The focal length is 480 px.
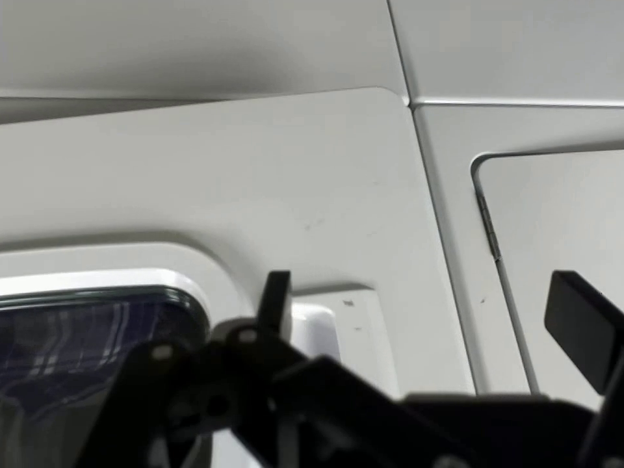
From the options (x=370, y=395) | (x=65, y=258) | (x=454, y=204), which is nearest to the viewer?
(x=370, y=395)

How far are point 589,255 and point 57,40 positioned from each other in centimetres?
55.9

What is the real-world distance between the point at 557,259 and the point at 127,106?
43.5cm

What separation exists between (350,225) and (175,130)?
0.594ft

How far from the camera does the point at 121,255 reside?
370mm

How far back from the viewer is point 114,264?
0.365 metres

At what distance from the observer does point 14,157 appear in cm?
41.3

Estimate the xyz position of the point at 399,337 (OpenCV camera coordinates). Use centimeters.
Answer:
(7.3, 8.6, 39.2)

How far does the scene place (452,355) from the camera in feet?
1.299

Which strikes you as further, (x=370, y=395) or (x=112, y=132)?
(x=112, y=132)

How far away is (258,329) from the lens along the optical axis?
118mm

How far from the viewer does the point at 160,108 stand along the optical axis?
1.530 feet

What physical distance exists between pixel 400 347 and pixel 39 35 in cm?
45.6

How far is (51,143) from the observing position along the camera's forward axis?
1.385 feet

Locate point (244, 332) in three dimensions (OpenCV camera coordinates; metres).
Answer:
(-0.016, 0.024, 0.116)

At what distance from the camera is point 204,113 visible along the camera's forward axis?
0.450m

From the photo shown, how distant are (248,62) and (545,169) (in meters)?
0.325

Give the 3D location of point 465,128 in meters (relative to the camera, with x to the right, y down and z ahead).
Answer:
(0.161, -0.111, 0.493)

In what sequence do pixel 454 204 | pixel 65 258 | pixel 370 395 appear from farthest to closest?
pixel 454 204 → pixel 65 258 → pixel 370 395

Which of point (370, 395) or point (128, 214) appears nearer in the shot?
point (370, 395)

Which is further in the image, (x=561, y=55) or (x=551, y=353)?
(x=561, y=55)

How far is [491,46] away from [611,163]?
0.606 feet

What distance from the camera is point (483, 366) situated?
402 millimetres
